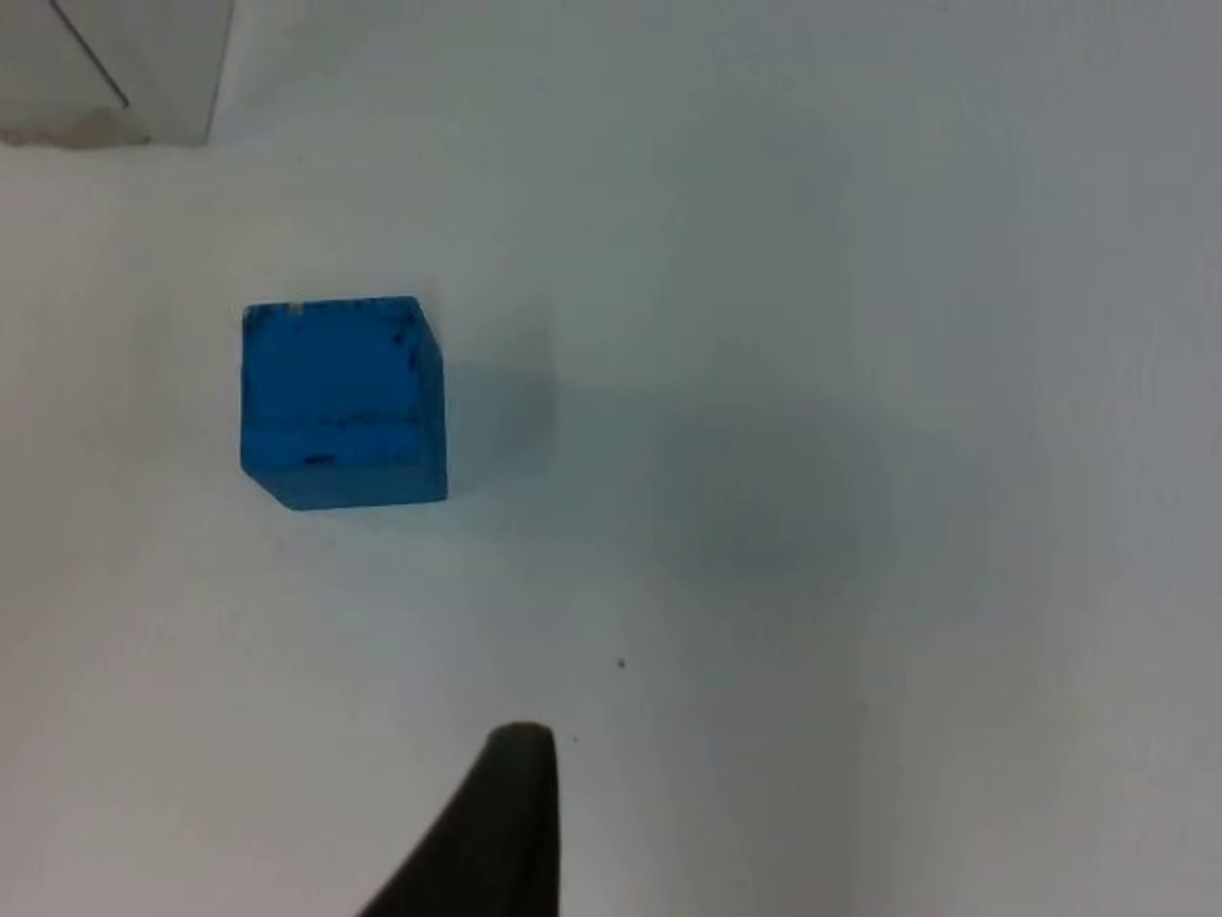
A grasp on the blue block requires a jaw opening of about 0.060 m.
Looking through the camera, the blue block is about 0.328 m away.
